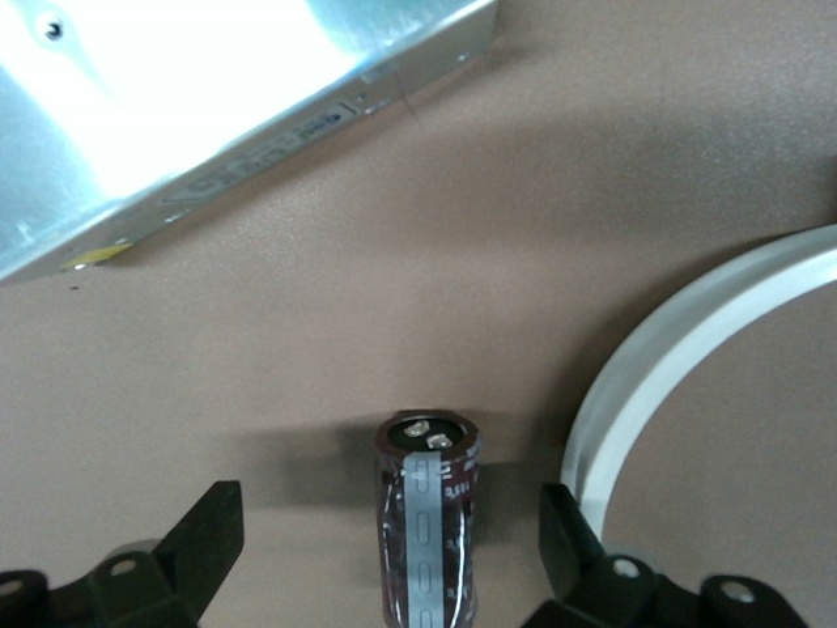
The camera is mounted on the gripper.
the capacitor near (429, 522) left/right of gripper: right
